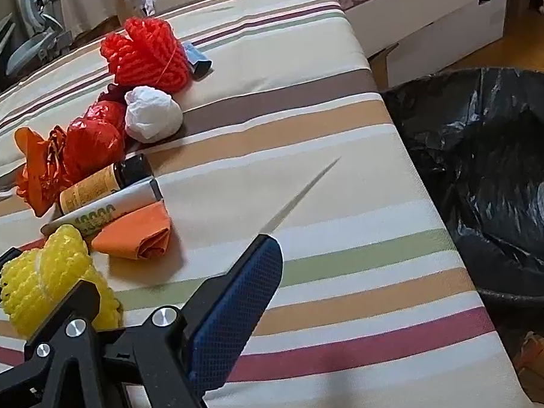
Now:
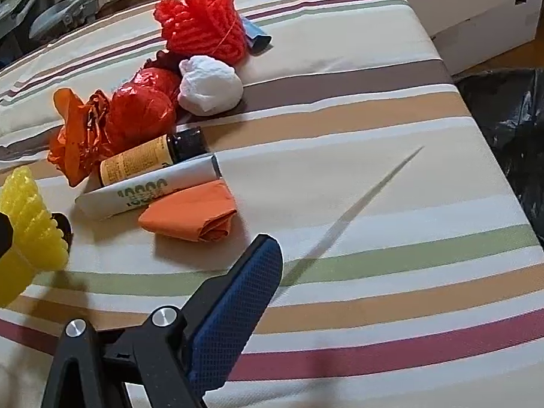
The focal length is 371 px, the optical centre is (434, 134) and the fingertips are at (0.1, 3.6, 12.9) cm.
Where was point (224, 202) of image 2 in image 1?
[162, 222]
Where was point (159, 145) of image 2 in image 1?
[107, 174]
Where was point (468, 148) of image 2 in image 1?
[385, 155]
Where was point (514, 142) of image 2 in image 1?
[463, 144]
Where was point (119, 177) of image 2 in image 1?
[76, 205]
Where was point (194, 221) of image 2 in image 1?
[134, 241]
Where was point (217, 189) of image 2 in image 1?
[157, 210]
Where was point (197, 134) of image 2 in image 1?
[140, 161]
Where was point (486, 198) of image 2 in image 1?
[402, 204]
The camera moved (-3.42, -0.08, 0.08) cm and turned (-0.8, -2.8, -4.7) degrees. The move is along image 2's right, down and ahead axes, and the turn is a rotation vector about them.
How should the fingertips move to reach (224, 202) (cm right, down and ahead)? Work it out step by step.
In image 1: (162, 222)
Lens distortion: too large to triangulate
Depth by eye ≈ 14.9 cm
Right of the camera ≈ -9.7 cm
Down from the camera ≈ 3.1 cm
Offset = (right, down, depth) − fingertips = (-9.7, 3.1, 14.9) − (0.1, 3.6, 12.9) = (-9.8, -0.5, 2.0) cm
If I closed now, would that point be between the fingertips? no
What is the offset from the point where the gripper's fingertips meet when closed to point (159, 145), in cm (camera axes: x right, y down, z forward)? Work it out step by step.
In image 1: (107, 174)
Lens distortion: too large to triangulate
Depth by eye ≈ 15.9 cm
Right of the camera ≈ -14.8 cm
Down from the camera ≈ 0.6 cm
Offset = (right, down, depth) − fingertips = (-14.8, 0.6, 15.9) − (0.1, 3.6, 12.9) = (-14.9, -3.0, 3.0) cm
If I closed now, would that point be between the fingertips? no
